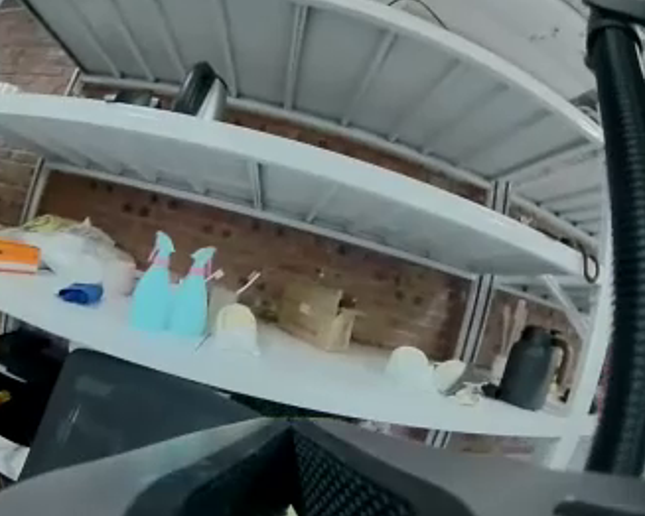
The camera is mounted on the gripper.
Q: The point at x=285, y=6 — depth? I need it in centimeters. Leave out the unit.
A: 62.7
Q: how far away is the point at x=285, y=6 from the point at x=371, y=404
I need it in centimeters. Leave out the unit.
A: 94.3
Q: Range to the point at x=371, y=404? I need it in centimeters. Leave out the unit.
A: 54.3
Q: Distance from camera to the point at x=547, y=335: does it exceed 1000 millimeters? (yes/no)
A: no
